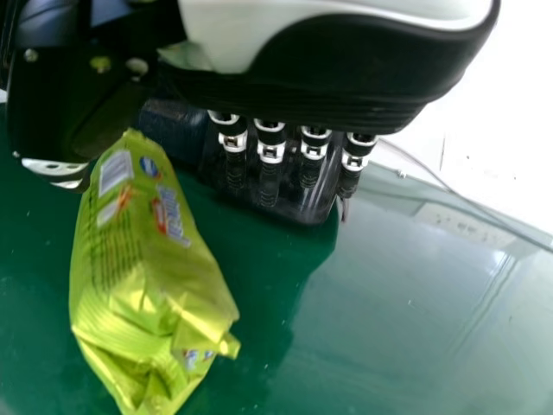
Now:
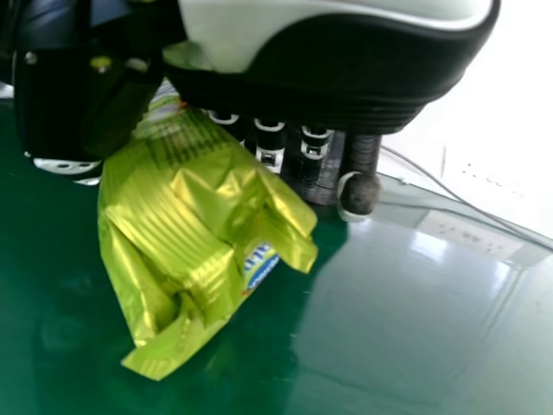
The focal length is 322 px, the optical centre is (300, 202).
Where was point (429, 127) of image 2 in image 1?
[430, 120]
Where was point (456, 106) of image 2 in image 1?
[457, 99]
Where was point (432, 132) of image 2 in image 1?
[432, 125]
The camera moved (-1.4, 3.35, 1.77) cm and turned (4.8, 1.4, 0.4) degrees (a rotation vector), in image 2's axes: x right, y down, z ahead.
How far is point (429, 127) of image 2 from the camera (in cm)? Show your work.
Match in image 1: (430, 120)
Lens distortion: too large to triangulate
Estimated depth ≈ 58.6 cm
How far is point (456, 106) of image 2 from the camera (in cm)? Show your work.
Match in image 1: (457, 99)
Lens distortion: too large to triangulate
Estimated depth ≈ 56.8 cm
